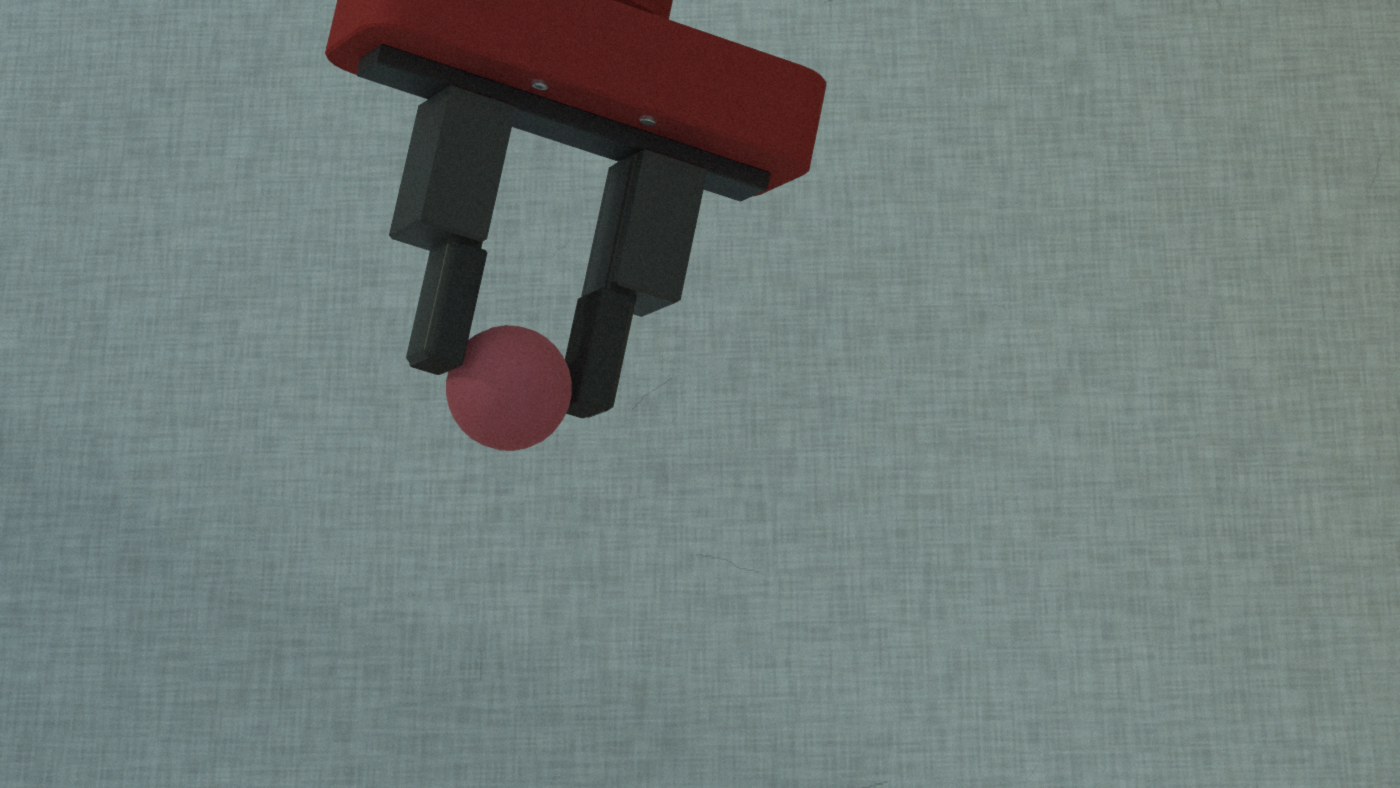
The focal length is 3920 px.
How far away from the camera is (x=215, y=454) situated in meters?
1.321

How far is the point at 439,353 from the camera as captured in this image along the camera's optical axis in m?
1.095

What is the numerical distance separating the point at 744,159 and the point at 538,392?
9.9 centimetres

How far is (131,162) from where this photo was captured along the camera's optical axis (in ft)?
4.552

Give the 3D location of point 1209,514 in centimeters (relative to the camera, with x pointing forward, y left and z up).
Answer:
(129.7, -16.9, -4.0)

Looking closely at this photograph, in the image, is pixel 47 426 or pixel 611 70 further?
pixel 47 426

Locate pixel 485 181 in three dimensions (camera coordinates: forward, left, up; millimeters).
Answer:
(1105, 60, 60)

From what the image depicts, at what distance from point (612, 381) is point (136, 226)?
314 mm

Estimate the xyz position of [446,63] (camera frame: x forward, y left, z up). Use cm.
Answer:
(110.9, 7.2, 9.4)

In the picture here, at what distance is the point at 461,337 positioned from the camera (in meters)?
1.099

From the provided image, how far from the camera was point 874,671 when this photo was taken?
1270 millimetres

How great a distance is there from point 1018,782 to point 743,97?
0.257 meters

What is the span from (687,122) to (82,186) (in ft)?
1.115

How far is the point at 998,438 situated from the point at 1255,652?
11.5 cm

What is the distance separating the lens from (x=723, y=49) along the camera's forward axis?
1.126 meters

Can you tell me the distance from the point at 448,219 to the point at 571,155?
288mm

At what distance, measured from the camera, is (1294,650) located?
1.269m

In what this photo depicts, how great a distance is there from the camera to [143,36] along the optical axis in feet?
4.650

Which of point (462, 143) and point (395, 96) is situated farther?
point (395, 96)

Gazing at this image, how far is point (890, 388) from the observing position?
4.355 feet

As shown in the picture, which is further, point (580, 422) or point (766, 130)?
point (580, 422)
